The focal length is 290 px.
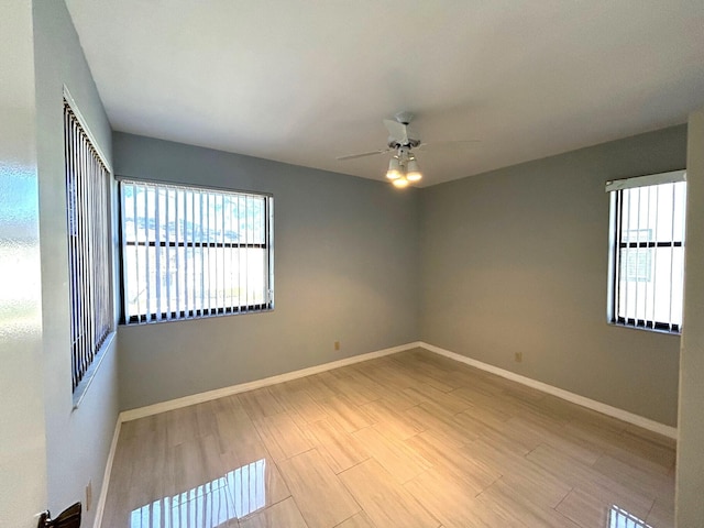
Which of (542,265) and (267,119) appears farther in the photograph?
(542,265)

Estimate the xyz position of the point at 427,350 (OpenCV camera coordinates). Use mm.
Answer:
(1217, 1394, 4684)

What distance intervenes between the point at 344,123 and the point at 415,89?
2.33 ft

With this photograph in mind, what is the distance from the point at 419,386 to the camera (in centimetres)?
343

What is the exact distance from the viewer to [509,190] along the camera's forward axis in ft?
11.9

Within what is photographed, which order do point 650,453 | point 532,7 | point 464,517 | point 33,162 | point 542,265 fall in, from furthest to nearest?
point 542,265 → point 650,453 → point 464,517 → point 532,7 → point 33,162

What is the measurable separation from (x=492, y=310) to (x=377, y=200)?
221 cm

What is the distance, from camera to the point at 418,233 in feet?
15.9

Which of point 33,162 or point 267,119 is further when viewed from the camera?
point 267,119

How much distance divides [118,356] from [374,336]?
3022mm

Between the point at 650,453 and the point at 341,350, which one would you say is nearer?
the point at 650,453

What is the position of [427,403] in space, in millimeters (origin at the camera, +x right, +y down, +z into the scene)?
(792, 1462, 3049)

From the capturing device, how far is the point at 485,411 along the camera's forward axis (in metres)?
2.87

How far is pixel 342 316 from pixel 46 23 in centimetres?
353

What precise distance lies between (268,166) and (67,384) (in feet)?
8.97

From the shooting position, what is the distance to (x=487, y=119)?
238 cm

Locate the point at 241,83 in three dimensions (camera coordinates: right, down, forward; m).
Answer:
(-0.72, -1.18, 1.90)

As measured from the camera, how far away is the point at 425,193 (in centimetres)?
473

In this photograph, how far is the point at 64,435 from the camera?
3.87 feet

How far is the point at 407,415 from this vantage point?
2824 millimetres

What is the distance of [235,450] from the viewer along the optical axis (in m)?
2.32

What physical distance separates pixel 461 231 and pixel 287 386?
123 inches

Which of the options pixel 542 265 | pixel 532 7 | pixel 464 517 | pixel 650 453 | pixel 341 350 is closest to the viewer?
pixel 532 7
